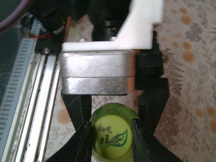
Question: I'm trying to figure out how much farther back the point at (58, 48) is than the cap located at (111, 136). Any idea? In meters, please. Reply in plain English.
Answer: Compared with the cap located at (111, 136), the point at (58, 48) is farther from the lens by 0.28 metres.

Question: Tell me which of the point at (99, 65) and the point at (205, 134) sits nearer to the lens. Reply in plain English.
Answer: Between the point at (99, 65) and the point at (205, 134), the one more in the foreground is the point at (99, 65).

Question: How far is the point at (187, 148) from me, looking through this camera? In meters, please. Reply in plain English.
Answer: The estimated depth of the point at (187, 148) from the camera is 0.33 metres.

Question: What's the depth of the point at (66, 96) in this frame? In meters, please. Reply in plain English.
Answer: Looking through the camera, the point at (66, 96) is about 0.13 metres away.

Question: Need the closer of the point at (206, 72) and the point at (192, 14) to the camera. Reply in plain English.
Answer: Between the point at (206, 72) and the point at (192, 14), the one more in the foreground is the point at (206, 72).

Question: I'm wondering how far the point at (99, 65) is from the cap located at (111, 136). In meters, please. Reply in plain English.
Answer: A straight line from the cap located at (111, 136) to the point at (99, 65) would be 0.05 metres long.

